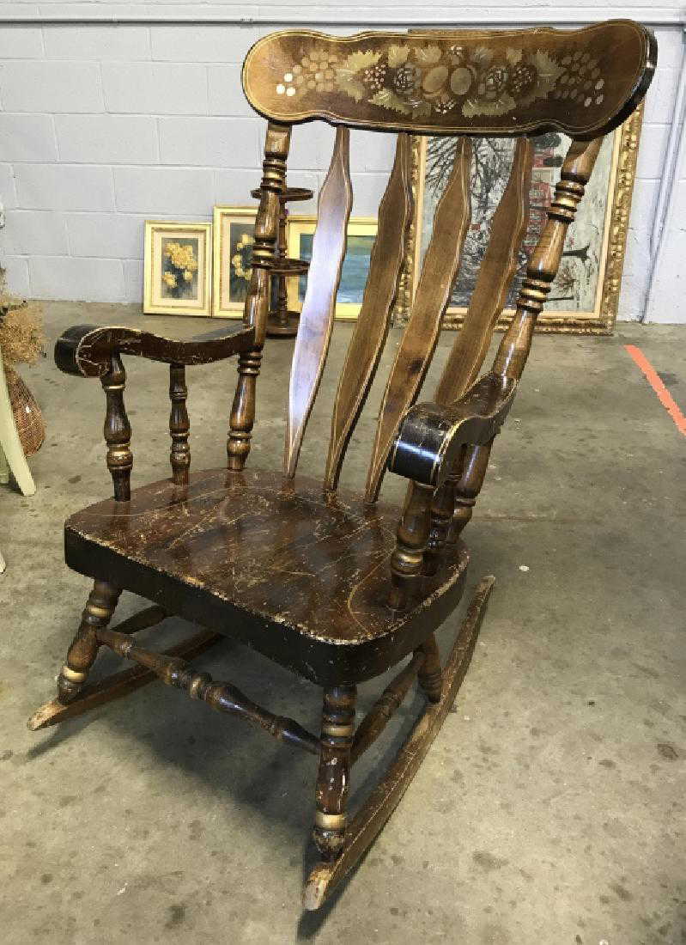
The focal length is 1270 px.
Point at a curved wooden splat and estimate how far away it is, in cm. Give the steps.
Pixel: (456, 79)
Edge pixels: (243, 79), (651, 76)
Span in pixels = √((651 − 243)² + (79 − 76)²) = 408 px
Physical span ≈ 59.1 cm
Distance from the camera = focal length × physical span / span in pixels = 1270 × 59.1 / 408 = 184.0 cm
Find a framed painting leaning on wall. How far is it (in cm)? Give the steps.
Pixel: (582, 243)
Edge pixels: (415, 213), (626, 235)
Span in pixels = √((626 − 415)² + (235 − 213)²) = 212 px
Physical span ≈ 65.7 cm
Distance from the camera = focal length × physical span / span in pixels = 1270 × 65.7 / 212 = 393.6 cm
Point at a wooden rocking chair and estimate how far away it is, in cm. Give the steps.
Pixel: (313, 530)
Edge pixels: (307, 907), (486, 34)
Span in pixels = √((486 − 307)² + (907 − 34)²) = 891 px
Physical span ≈ 123.6 cm
Distance from the camera = focal length × physical span / span in pixels = 1270 × 123.6 / 891 = 176.2 cm
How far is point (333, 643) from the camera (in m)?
1.506
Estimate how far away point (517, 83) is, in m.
1.782
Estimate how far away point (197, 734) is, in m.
1.912
